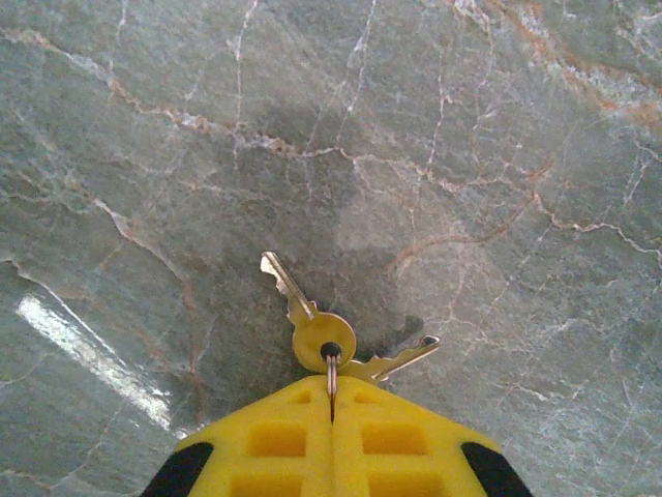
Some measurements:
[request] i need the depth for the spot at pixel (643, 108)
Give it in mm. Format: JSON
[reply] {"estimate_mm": 92}
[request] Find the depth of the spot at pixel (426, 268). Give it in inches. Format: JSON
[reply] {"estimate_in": 3.7}
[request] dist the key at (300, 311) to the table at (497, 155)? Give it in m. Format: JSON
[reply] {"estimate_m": 0.056}
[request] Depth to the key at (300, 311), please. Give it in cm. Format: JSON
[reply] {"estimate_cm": 9.0}
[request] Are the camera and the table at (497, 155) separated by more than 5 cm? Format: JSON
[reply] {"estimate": true}
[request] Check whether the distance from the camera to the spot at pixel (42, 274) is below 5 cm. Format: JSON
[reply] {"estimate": false}
